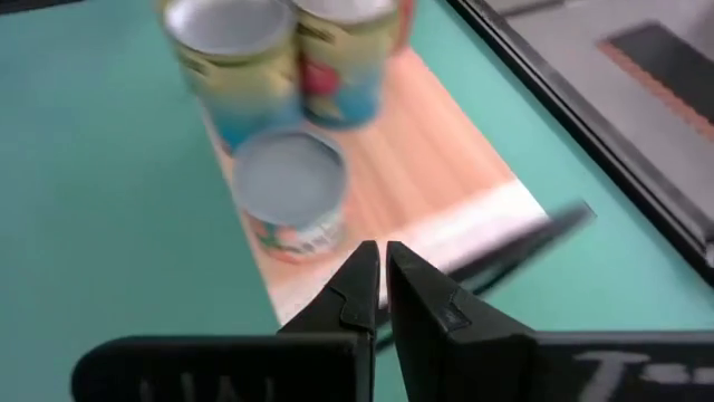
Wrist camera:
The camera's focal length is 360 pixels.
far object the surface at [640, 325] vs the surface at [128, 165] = surface at [128, 165]
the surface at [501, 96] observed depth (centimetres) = 51.8
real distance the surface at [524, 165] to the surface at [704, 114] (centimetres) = 192.2
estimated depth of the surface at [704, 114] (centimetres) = 169.3
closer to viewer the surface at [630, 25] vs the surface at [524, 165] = surface at [524, 165]
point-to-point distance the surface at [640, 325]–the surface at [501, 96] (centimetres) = 32.5
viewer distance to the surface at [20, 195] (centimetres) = 40.5
